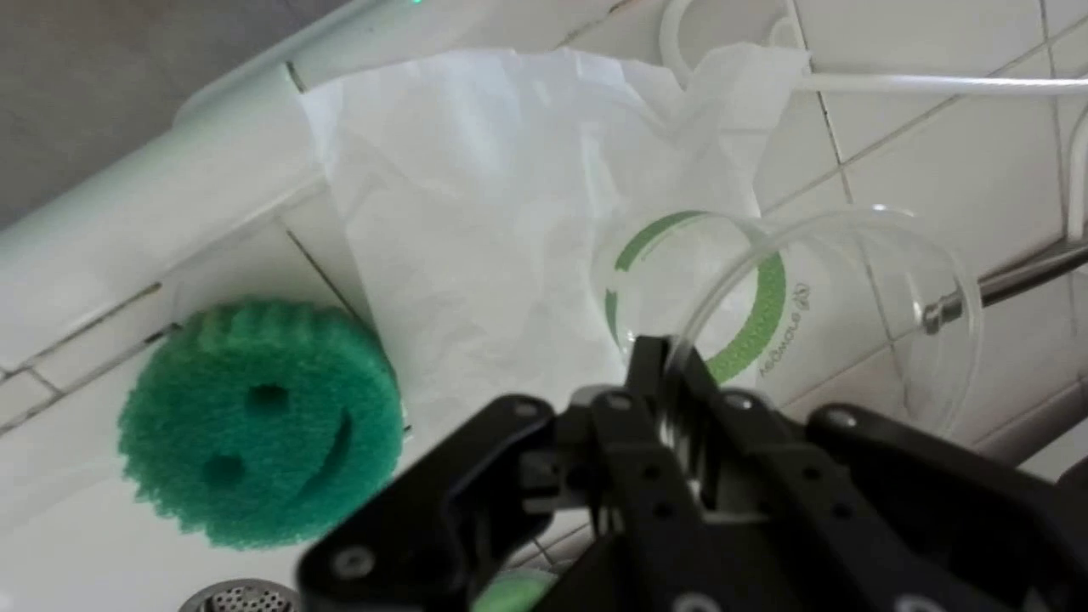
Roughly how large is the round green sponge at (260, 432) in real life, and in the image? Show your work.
True size: about 10.0 cm
Edges: (245, 298), (273, 546)
Size in the image = sqrt((273 - 245)^2 + (546 - 298)^2) = 250 px
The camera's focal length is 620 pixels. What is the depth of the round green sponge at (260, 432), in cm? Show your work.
Distance from the camera = focal length * true size / size in the image = 620 * 10.0 / 250 = 24.8 cm
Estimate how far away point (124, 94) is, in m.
1.015
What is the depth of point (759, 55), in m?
0.256
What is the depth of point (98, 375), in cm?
25.1
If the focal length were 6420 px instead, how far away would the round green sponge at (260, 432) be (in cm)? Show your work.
Distance from the camera = focal length * true size / size in the image = 6420 * 10.0 / 250 = 256.8 cm
